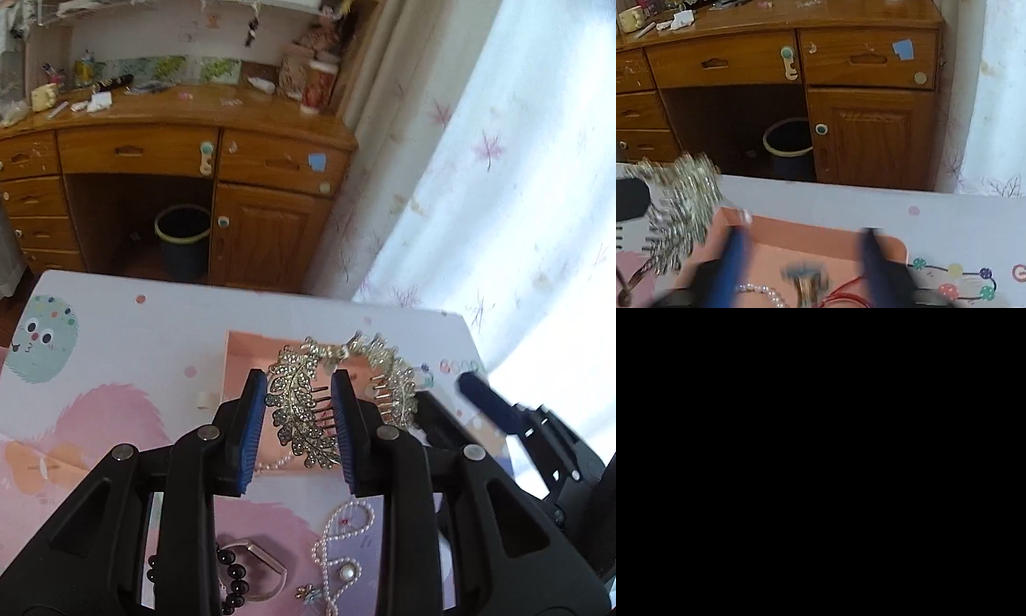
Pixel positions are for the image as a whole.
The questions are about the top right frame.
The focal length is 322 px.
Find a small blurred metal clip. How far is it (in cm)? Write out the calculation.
Pixel: (806, 280)
Edge pixels: (794, 289), (827, 273)
Span in the image = √((827 − 794)² + (289 − 273)²) = 37 px
Physical span ≈ 3.4 cm
Distance from the camera = focal length × physical span ÷ span in the image = 322 × 3.4 ÷ 37 = 29.6 cm
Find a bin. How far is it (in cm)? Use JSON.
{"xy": [788, 139], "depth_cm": 127.9}
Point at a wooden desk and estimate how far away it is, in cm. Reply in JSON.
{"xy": [762, 61], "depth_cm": 81.2}
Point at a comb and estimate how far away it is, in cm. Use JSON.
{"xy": [683, 202], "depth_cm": 12.8}
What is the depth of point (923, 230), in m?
0.31
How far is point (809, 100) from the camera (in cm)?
85.7
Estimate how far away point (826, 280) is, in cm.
27.9
